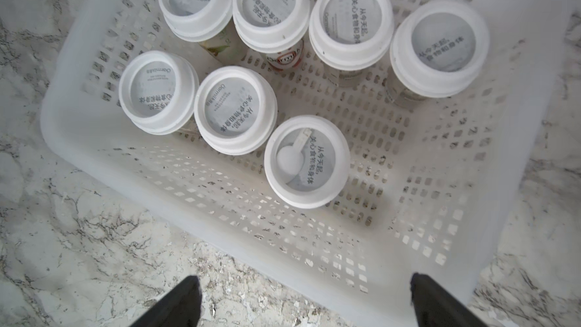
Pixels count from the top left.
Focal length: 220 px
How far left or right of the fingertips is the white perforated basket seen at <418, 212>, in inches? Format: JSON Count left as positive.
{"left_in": -4.0}
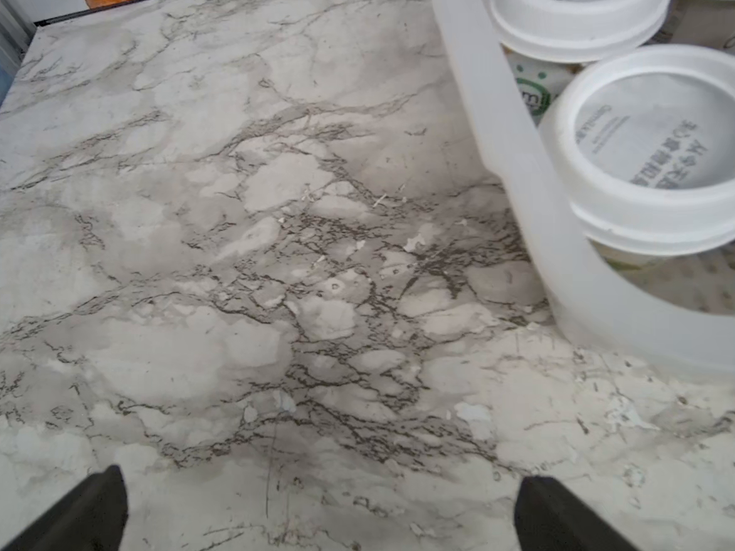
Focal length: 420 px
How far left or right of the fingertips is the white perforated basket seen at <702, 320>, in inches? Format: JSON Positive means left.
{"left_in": -3.3}
